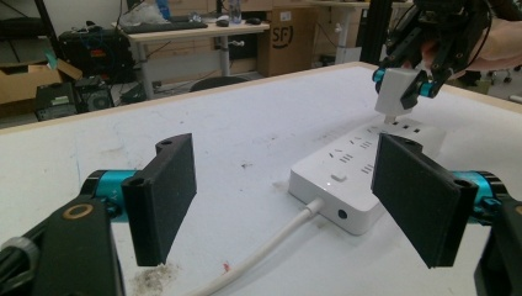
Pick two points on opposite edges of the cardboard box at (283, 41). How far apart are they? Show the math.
Physical span ≈ 57.9 cm
Opposite edges: (259, 41), (313, 41)
Span in the image = 313 - 259 = 54 px
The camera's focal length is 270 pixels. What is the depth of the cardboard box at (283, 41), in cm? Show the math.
Distance from the camera = focal length * physical span / span in the image = 270 * 57.9 / 54 = 289.5 cm
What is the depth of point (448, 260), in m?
0.073
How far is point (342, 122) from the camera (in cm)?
42.6
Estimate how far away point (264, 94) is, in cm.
52.8
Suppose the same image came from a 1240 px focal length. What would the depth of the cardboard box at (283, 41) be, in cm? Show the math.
Distance from the camera = focal length * physical span / span in the image = 1240 * 57.9 / 54 = 1329.6 cm
